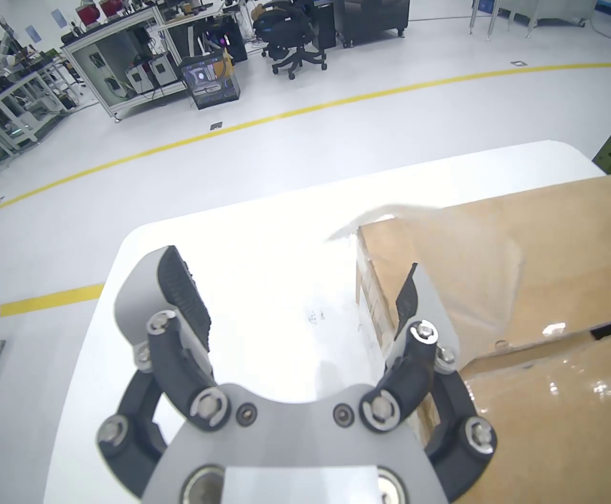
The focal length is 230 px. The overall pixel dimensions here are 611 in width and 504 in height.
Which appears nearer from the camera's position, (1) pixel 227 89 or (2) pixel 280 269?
(2) pixel 280 269

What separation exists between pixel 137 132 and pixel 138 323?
3070 millimetres

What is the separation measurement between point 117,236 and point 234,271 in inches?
59.83

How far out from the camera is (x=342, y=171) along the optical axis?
143.4 cm

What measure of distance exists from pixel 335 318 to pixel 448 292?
19.2 cm

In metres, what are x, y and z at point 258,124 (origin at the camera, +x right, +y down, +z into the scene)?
(-0.337, -1.131, 1.952)

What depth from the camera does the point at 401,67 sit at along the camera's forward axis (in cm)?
215.4

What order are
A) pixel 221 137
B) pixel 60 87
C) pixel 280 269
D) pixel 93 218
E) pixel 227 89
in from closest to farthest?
pixel 280 269 < pixel 93 218 < pixel 221 137 < pixel 227 89 < pixel 60 87

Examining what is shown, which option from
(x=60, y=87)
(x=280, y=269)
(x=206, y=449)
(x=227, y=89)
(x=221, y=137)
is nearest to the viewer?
(x=206, y=449)

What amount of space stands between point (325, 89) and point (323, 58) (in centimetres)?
62.9

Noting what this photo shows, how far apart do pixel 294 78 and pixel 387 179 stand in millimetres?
2611

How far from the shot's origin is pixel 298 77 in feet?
7.849

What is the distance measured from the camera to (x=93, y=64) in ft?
7.229

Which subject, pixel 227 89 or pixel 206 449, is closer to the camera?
pixel 206 449

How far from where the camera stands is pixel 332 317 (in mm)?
326

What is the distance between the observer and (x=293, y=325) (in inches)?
12.99

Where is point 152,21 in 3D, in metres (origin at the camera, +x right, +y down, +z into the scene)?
(-1.630, -2.616, 2.298)

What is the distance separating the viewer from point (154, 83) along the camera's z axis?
2.419m

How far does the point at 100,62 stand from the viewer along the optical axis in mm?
2215

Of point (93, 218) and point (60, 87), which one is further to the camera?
point (60, 87)

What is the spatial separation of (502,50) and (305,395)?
3.673 m

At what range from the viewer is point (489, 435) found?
0.197 feet

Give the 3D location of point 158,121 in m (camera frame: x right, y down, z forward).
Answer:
(-1.501, -1.441, 2.368)
